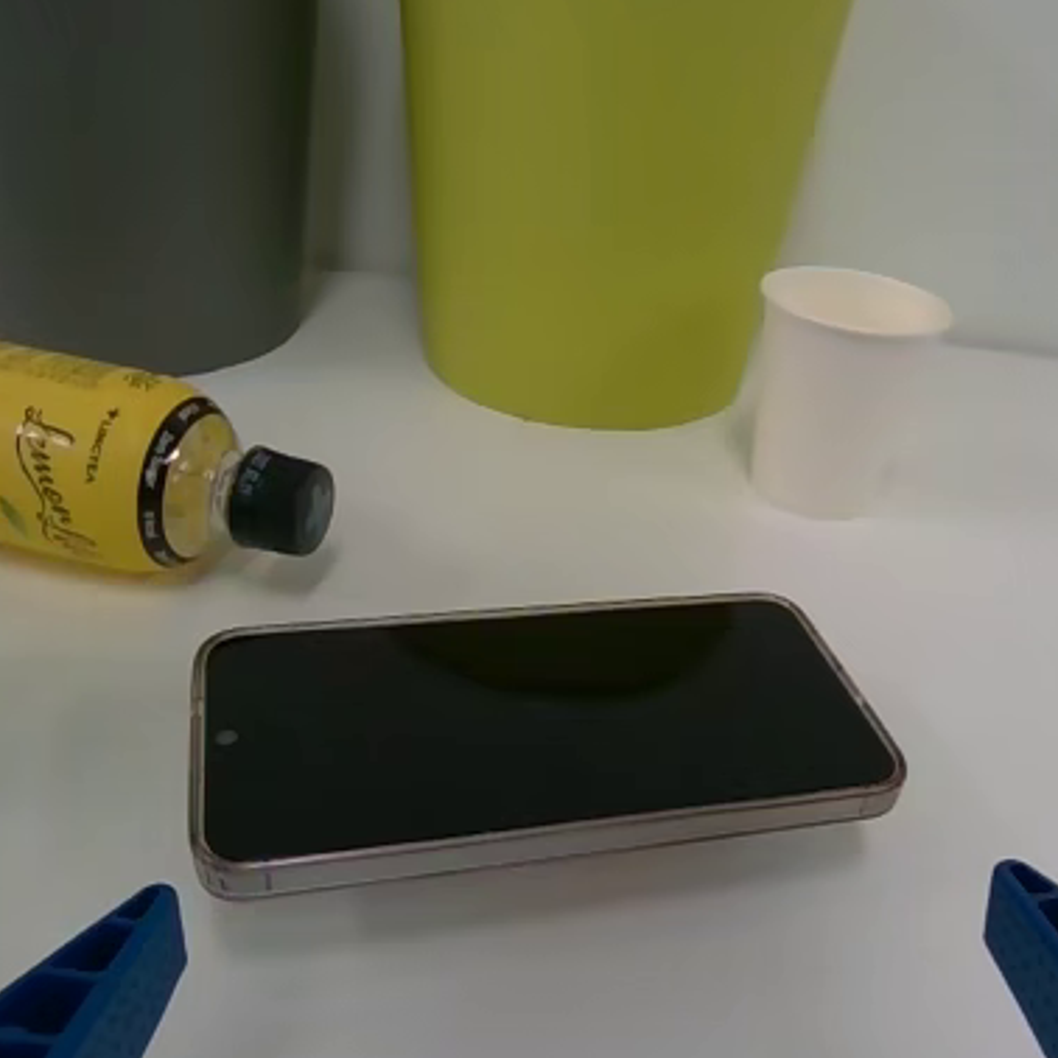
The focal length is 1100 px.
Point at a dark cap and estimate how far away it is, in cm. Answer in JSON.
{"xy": [270, 502], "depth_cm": 33.1}
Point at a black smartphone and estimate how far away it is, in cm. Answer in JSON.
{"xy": [303, 757], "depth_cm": 24.2}
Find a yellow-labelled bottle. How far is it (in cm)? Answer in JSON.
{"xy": [65, 457], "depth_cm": 32.0}
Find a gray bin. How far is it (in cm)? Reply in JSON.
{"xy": [116, 9], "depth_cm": 39.3}
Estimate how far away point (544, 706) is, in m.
0.266
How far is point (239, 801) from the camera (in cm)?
22.9
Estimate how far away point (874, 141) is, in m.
0.572
